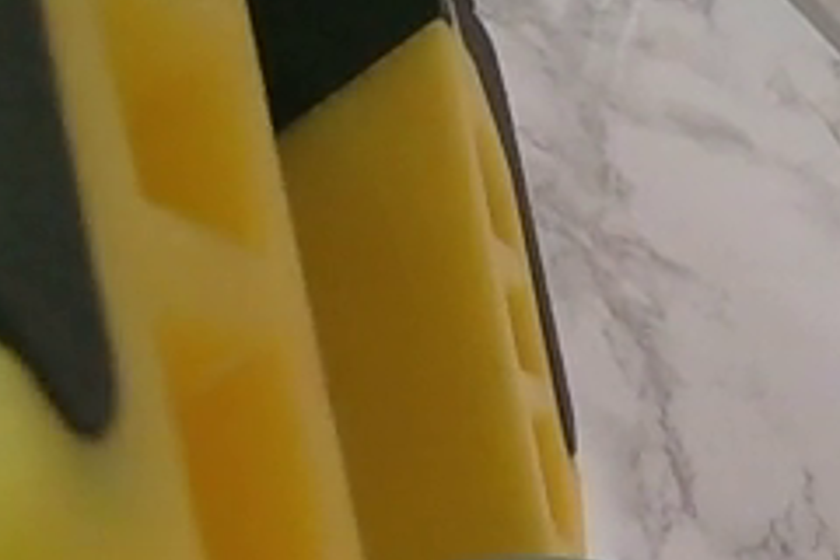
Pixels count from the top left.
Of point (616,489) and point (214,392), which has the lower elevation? Point (616,489)
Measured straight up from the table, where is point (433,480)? Roughly 296 mm
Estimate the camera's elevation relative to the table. Roughly 377 mm
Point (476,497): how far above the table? Roughly 296 mm
